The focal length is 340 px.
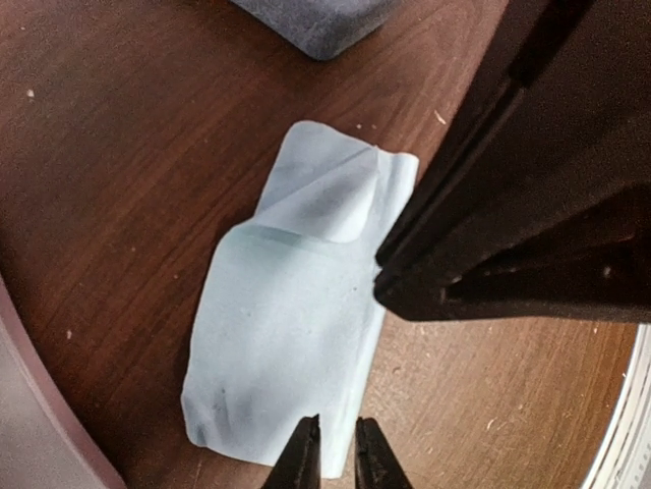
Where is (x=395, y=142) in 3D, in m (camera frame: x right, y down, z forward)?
(0.029, -0.053, 0.154)

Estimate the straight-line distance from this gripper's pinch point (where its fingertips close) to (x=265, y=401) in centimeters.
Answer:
3.7

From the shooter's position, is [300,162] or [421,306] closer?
[421,306]

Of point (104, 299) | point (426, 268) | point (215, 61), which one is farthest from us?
point (215, 61)

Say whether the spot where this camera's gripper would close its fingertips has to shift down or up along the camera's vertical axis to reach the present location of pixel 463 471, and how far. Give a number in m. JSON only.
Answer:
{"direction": "down", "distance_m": 0.055}

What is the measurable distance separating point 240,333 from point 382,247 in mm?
68

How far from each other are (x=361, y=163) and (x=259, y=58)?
0.232 feet

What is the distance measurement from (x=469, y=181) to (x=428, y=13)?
201 mm

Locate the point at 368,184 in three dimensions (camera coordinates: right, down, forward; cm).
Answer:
(1.4, -2.9, 14.0)

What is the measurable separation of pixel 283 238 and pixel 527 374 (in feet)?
0.482

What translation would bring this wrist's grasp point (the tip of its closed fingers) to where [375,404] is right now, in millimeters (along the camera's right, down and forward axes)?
(16, 9, 39)

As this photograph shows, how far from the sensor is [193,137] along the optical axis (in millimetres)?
126

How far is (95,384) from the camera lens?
0.331 feet

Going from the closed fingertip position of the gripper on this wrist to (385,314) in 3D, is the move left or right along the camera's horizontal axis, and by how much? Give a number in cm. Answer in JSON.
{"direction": "right", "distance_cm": 2.0}

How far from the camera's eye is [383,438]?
0.254 ft

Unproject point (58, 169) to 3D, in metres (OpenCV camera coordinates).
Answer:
(-0.114, -0.035, 0.107)

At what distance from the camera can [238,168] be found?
13.0cm

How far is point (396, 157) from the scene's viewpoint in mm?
146

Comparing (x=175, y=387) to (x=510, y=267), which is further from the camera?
(x=175, y=387)

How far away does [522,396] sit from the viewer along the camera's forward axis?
157 millimetres

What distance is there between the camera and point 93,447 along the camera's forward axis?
90 millimetres

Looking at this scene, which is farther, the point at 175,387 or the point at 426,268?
the point at 175,387

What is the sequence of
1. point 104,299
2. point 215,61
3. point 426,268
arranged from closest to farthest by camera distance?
1. point 426,268
2. point 104,299
3. point 215,61

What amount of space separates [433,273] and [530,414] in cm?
15.7

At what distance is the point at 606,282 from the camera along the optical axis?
5.5 centimetres

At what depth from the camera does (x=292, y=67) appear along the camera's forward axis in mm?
144

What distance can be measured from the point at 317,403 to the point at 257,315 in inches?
1.62
